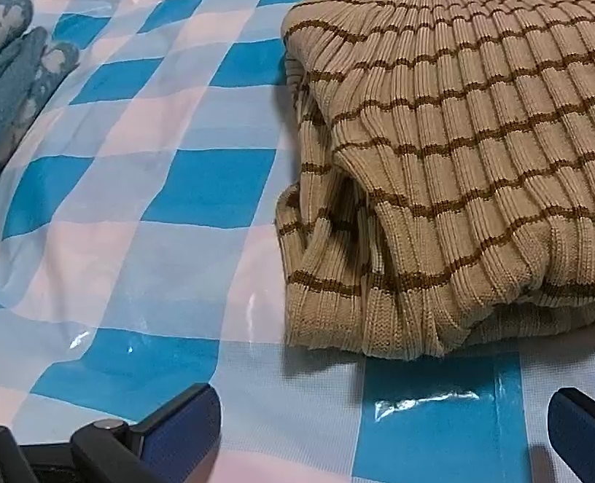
**Question:** Which one is deeper in the image, the spot at pixel (61, 367) or the spot at pixel (181, 425)?
**Answer:** That would be the spot at pixel (61, 367).

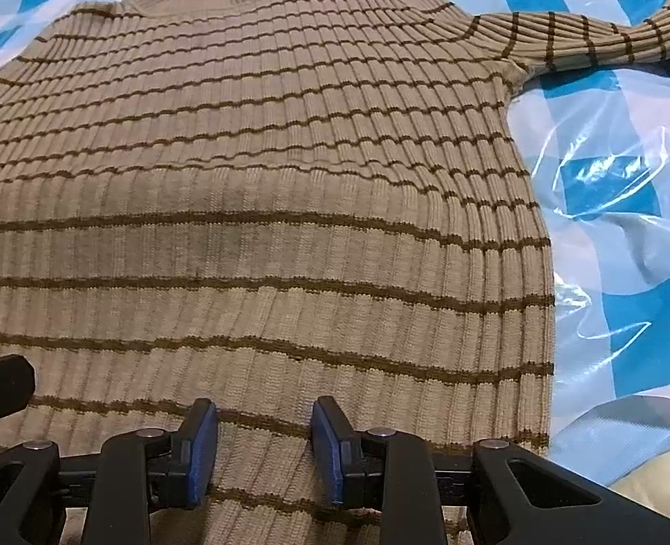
**Question:** Which one is deeper in the image, the spot at pixel (355, 45) or the spot at pixel (432, 500)?
**Answer:** That would be the spot at pixel (355, 45).

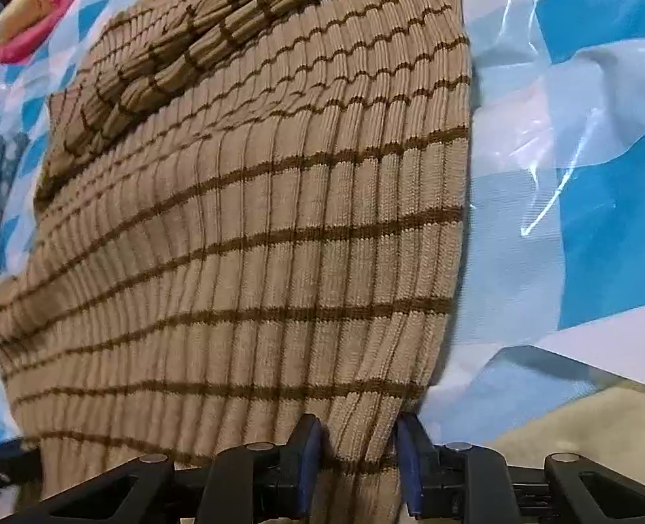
**Question:** Which one is deeper in the image, the spot at pixel (116, 208) or the spot at pixel (233, 274)?
**Answer:** That would be the spot at pixel (116, 208).

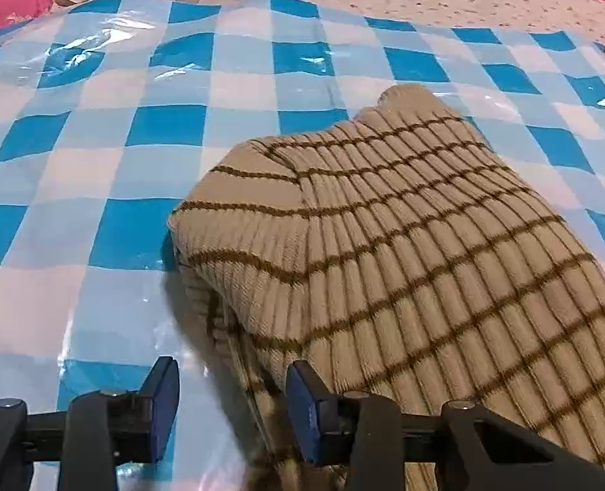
**Question:** Which one is deeper in the image, the spot at pixel (60, 306) or the spot at pixel (129, 82)?
**Answer:** That would be the spot at pixel (129, 82).

